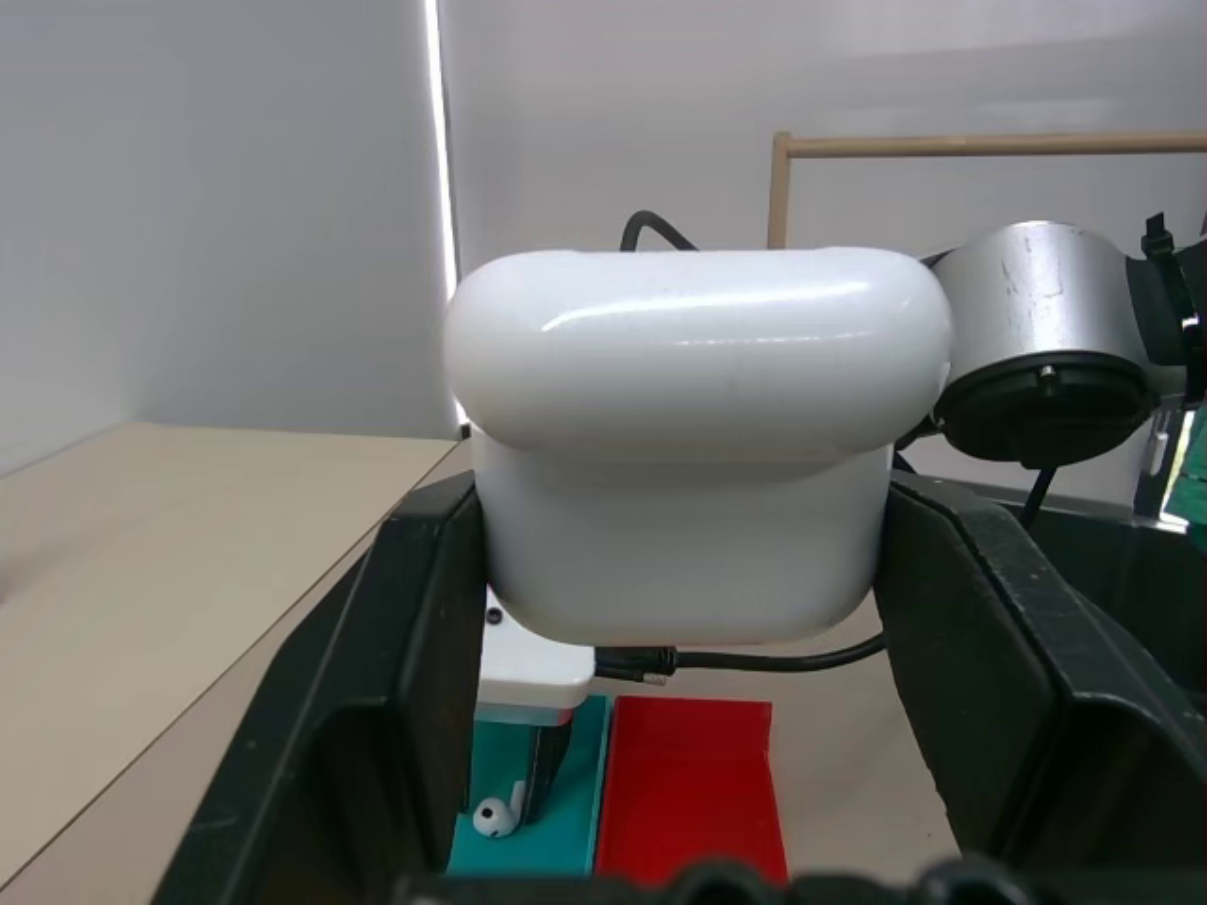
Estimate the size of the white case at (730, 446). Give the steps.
True size ≈ 4.6 cm
Edge pixels: (473, 450), (890, 445)
Apparent size = √((890 - 473)² + (450 - 445)²) = 417 px
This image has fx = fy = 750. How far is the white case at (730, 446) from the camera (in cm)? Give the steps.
Depth = focal length × true size / apparent size = 750 × 4.6 / 417 = 8.3 cm
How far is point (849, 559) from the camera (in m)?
0.09
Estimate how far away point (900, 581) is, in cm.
8.9
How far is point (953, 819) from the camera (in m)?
0.07
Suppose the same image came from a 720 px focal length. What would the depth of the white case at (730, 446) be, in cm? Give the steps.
Depth = focal length × true size / apparent size = 720 × 4.6 / 417 = 7.9 cm
